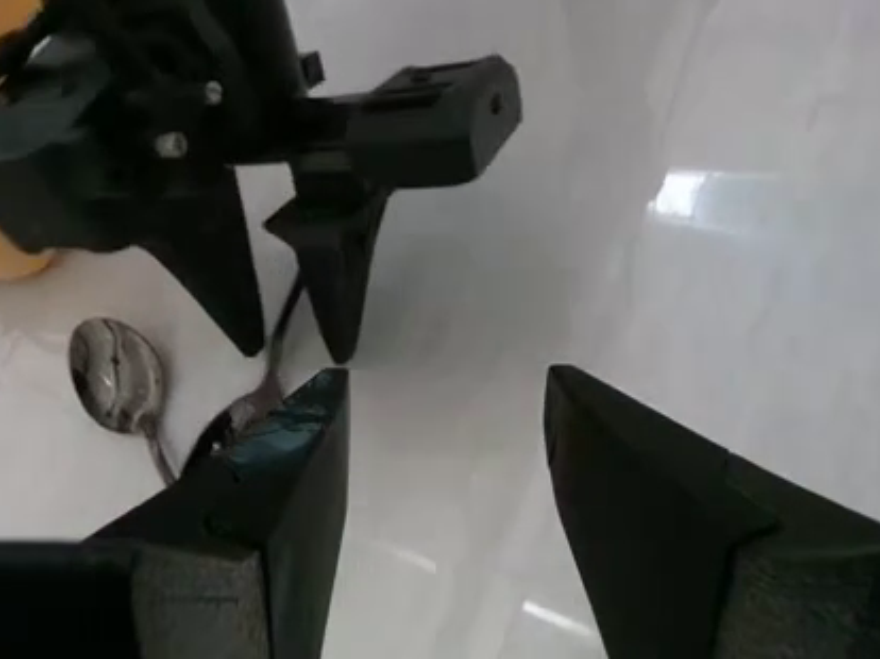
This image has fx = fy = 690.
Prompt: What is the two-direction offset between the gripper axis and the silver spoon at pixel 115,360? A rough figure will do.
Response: 5 inches left and 3 inches down

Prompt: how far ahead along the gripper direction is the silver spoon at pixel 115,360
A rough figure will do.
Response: 6 inches

